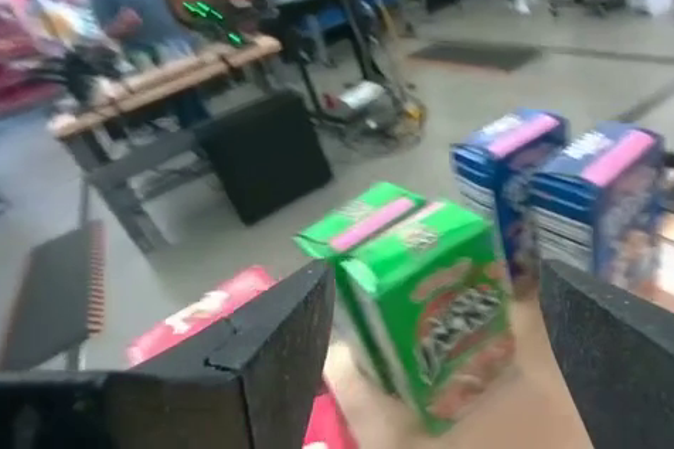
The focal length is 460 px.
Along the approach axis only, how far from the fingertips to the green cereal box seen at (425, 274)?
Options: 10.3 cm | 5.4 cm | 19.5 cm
10.3 cm
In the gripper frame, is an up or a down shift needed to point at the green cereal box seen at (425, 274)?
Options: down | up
down
